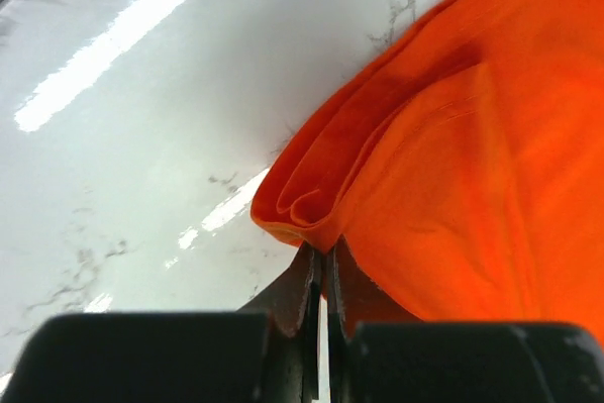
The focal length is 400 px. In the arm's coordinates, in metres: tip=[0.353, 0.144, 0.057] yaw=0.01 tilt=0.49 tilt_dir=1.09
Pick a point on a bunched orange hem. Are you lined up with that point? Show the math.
Bunched orange hem: pixel (302, 214)
Going straight down, the gripper lands at: (317, 227)
Gap right in the picture ~ -0.006 m
Gap up in the picture ~ 0.006 m
Picture right, in the arm's axes = (cos(yaw), sin(yaw)) = (cos(0.01), sin(0.01)) = (1.000, 0.010)
Picture up, in the arm's axes = (-sin(yaw), cos(yaw)) = (-0.010, 1.000)
Move = gap right * picture right + gap up * picture up = -0.006 * (1.000, 0.010) + 0.006 * (-0.010, 1.000) = (-0.006, 0.006) m
Target = tip + move = (0.353, 0.144) + (-0.006, 0.006) = (0.347, 0.150) m
Distance to move = sqrt((-0.006)**2 + 0.006**2) = 0.008 m
Lined up (within 0.02 m)? 0.008 < 0.02, so yes
